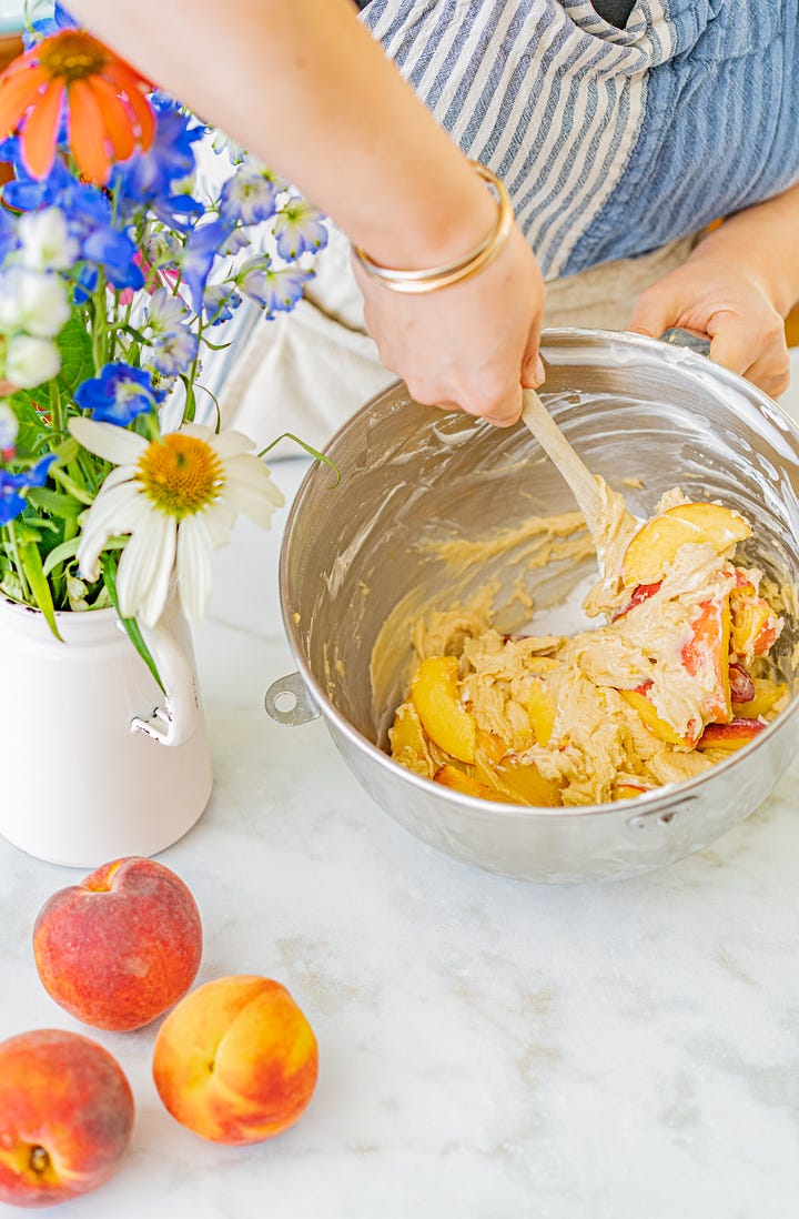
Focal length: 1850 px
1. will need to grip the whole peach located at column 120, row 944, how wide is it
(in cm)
Around 7.3cm, I'd say.
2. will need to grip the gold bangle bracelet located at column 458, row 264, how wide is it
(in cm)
Around 5.8cm, I'd say.
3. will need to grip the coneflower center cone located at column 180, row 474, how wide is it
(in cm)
Around 3.0cm, I'd say.
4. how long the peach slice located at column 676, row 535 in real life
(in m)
I'd put the peach slice located at column 676, row 535 at 0.063m.
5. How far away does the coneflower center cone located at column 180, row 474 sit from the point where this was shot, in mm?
Roughly 693mm.
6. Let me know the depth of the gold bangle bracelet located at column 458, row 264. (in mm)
737mm.
